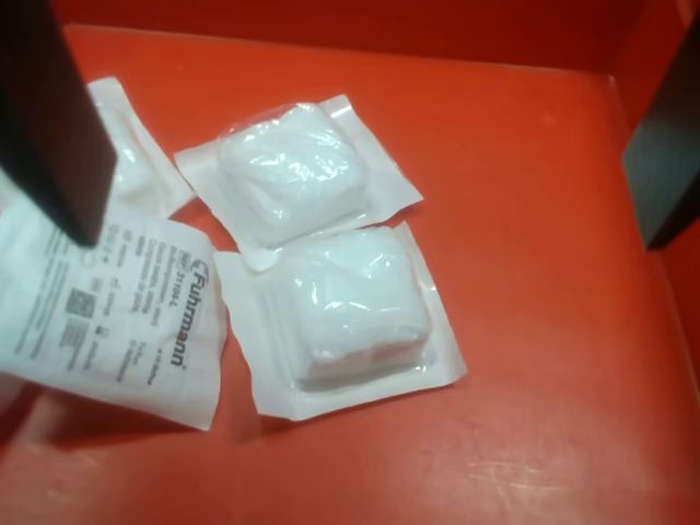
quick q: the point at (641,104) under 0.66 metres from the cam?
1. Yes
2. No
1. Yes
Please determine how far apart the point at (488,61) and the point at (58,394) are.
1. 0.261 metres
2. 0.405 metres
1. 0.261 metres
What's the camera depth reading for the point at (512,78)?
1. 1.682 metres
2. 0.999 metres
3. 0.352 metres
4. 0.593 metres
3. 0.352 metres
How far is the point at (102,280) from where the picture was taken?
1. 0.156 metres
2. 0.110 metres
3. 0.221 metres
3. 0.221 metres
